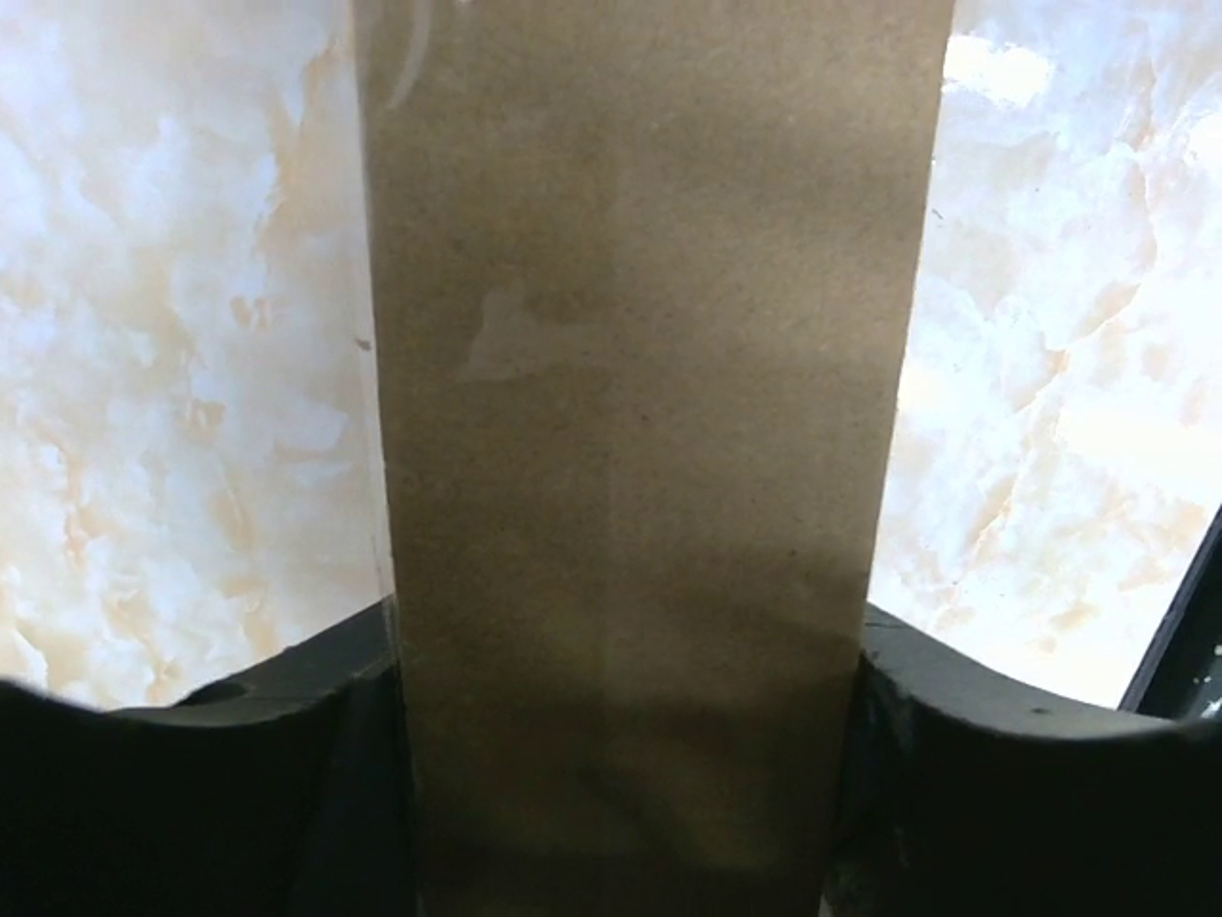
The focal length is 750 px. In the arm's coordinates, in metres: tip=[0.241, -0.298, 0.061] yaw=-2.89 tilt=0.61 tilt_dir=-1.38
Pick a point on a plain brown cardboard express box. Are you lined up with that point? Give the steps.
Plain brown cardboard express box: pixel (646, 209)
Going straight down, the gripper lands at: (625, 555)
Error right in the picture ≈ 0.000 m
Error up in the picture ≈ 0.062 m
Picture right, in the arm's axes = (cos(yaw), sin(yaw)) = (cos(-2.89), sin(-2.89)) = (-0.969, -0.249)
Picture up, in the arm's axes = (-sin(yaw), cos(yaw)) = (0.249, -0.969)
Move = error right × picture right + error up × picture up = 0.000 × (-0.969, -0.249) + 0.062 × (0.249, -0.969) = (0.015, -0.060) m
New position = tip + move = (0.241, -0.298) + (0.015, -0.060) = (0.256, -0.358) m
Length of the move = √(0.015² + (-0.060)²) = 0.062 m
Lined up (within 0.02 m)? 0.062 ≥ 0.02, so no
